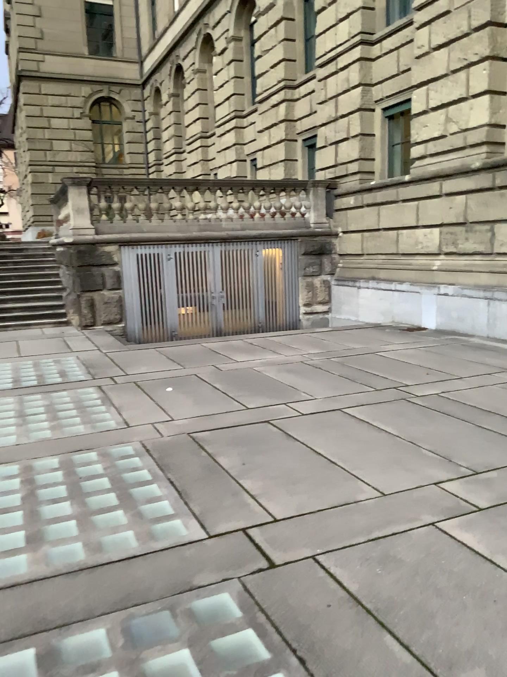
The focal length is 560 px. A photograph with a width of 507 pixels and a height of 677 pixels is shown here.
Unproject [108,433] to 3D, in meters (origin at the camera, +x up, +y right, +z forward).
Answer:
(-0.84, -1.19, 4.61)

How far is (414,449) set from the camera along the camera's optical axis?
161 inches

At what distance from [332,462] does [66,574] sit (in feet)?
6.35

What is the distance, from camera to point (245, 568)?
2.67m

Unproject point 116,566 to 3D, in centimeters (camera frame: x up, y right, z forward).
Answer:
(-114, -66, 272)

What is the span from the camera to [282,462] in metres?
3.95

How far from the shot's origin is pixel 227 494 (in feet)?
11.4

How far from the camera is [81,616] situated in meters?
2.34

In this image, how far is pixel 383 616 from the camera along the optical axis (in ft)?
7.50

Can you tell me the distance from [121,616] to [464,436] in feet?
9.76

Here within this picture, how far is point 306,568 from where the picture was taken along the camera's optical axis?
2645 mm

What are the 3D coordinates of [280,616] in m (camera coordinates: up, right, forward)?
(-1.17, 0.11, 2.30)

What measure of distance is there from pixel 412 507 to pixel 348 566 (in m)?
0.72

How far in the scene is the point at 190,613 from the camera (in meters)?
2.35

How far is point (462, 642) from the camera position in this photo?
213 centimetres

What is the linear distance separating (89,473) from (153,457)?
1.55 ft
